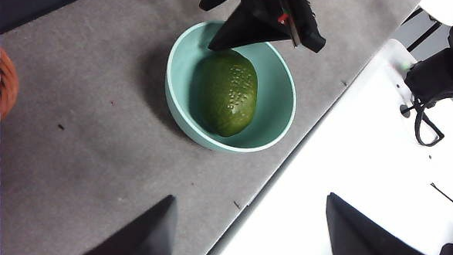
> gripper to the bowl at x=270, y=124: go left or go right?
Right.
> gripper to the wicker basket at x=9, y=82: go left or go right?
Left.
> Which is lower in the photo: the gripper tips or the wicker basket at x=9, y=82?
The gripper tips.
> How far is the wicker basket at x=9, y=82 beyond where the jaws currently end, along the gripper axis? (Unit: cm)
Around 9.8 centimeters.
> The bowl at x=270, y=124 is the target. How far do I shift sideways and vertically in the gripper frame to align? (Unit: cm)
Right: 1.5 centimeters, then down: 4.7 centimeters.
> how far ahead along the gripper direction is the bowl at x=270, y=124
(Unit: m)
Around 0.196 meters.
